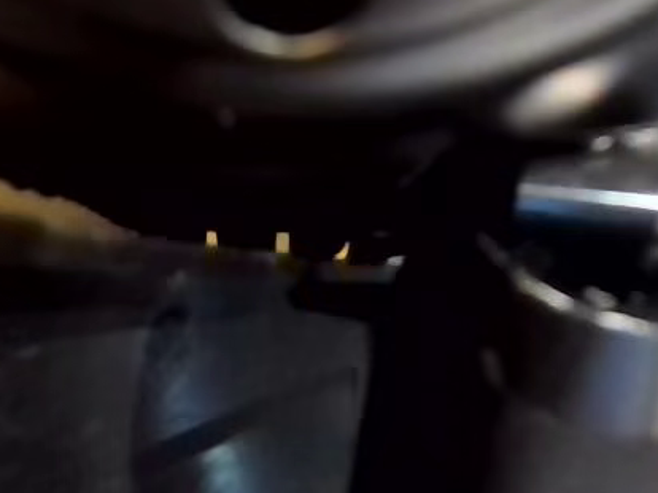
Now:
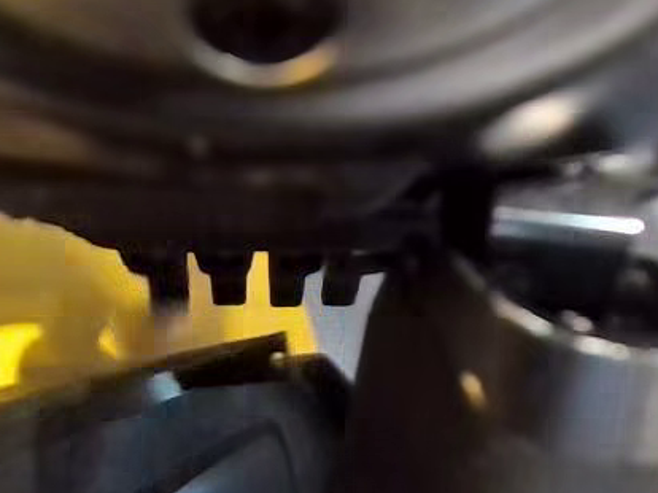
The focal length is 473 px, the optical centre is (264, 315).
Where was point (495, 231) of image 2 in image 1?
moved
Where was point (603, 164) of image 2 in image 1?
moved
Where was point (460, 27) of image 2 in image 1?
moved
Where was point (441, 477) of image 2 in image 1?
on the gripper
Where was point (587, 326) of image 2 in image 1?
moved
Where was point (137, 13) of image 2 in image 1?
moved
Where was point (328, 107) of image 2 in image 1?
moved
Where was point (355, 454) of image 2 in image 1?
on the gripper
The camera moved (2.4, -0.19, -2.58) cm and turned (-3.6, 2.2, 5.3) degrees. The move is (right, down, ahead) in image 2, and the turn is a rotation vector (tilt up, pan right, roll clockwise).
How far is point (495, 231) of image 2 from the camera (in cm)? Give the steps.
Match in image 1: it moved, so can't triangulate
Estimated depth: about 5.2 cm
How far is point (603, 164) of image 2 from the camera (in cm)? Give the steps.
Match in image 1: it moved, so can't triangulate
Estimated depth: about 5.3 cm
